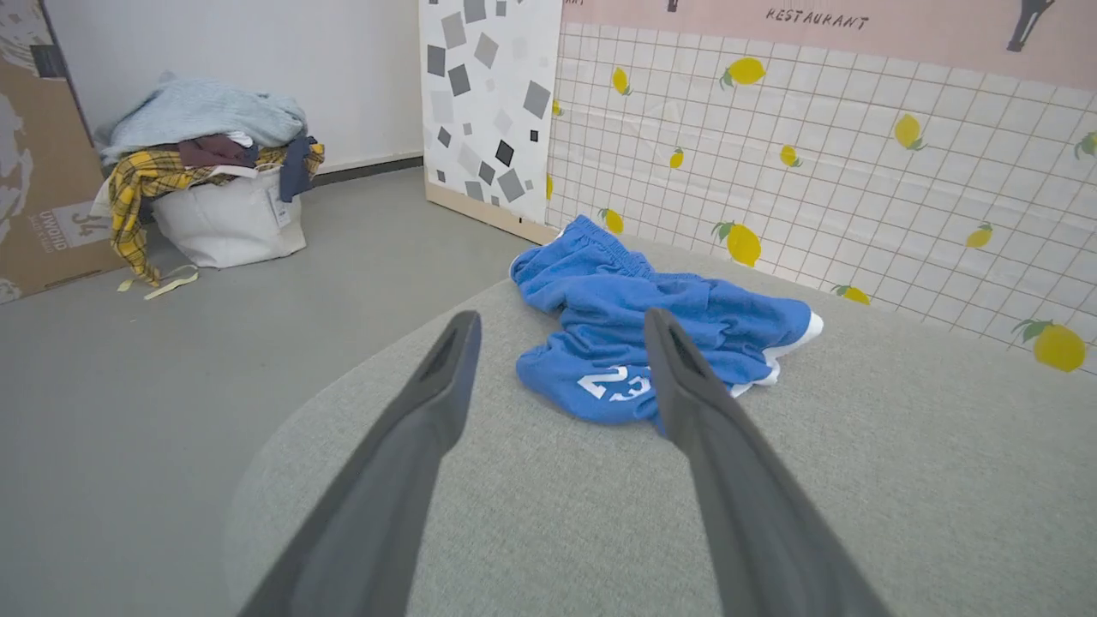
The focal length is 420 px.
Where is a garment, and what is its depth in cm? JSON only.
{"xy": [195, 108], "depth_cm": 95.6}
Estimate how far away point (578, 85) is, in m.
1.06
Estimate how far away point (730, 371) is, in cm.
29.7
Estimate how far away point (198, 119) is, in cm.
94.4
